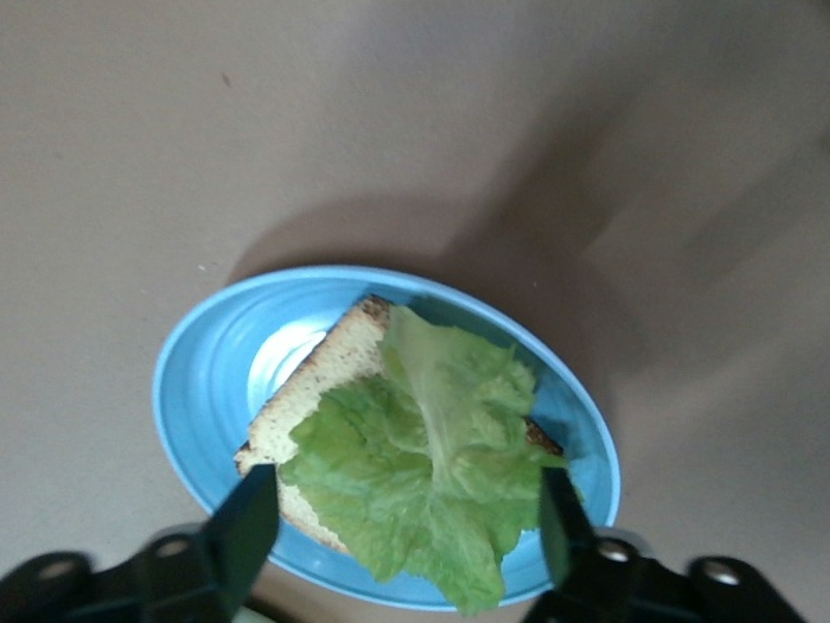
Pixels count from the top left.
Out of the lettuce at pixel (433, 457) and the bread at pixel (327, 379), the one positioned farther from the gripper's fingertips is the bread.
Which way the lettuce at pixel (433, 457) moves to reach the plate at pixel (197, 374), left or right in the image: left.
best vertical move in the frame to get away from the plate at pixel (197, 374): down
